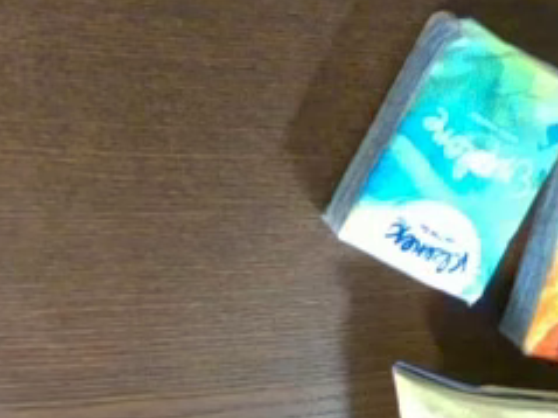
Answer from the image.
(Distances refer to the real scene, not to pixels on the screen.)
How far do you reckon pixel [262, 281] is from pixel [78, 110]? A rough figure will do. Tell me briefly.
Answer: I'd say 0.08 m.
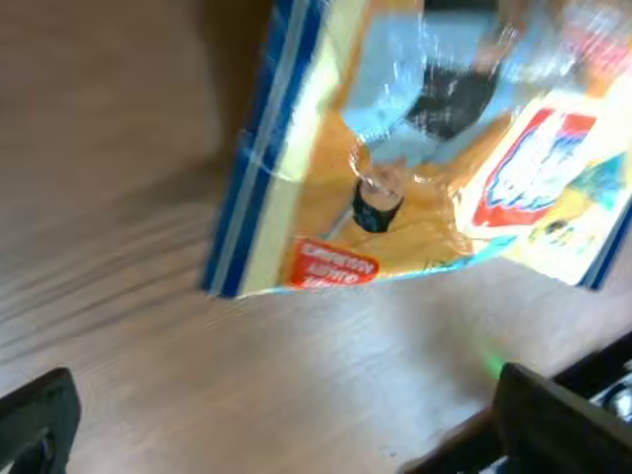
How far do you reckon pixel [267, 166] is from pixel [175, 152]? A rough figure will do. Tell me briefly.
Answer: I'd say 0.03 m.
